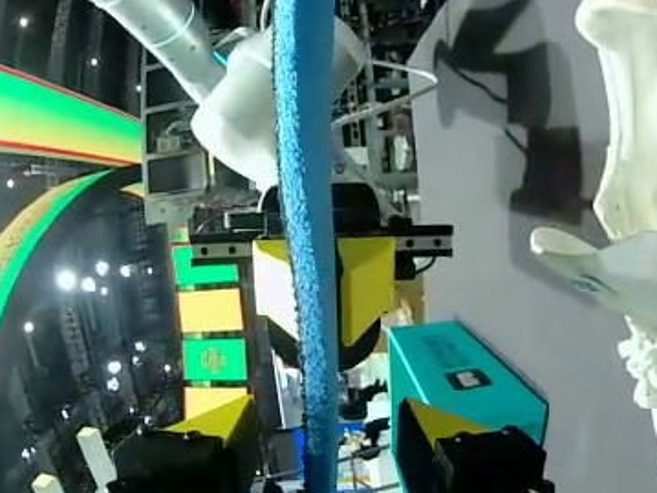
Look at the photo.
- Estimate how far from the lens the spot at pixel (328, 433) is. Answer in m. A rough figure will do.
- 0.08 m.
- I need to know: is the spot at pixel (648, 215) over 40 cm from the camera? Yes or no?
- No.
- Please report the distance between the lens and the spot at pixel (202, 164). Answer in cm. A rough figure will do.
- 229 cm.
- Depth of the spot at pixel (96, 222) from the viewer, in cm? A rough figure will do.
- 552 cm.
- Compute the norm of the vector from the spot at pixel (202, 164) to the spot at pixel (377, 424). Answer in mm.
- 4375 mm.
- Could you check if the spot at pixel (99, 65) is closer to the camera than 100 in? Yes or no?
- No.
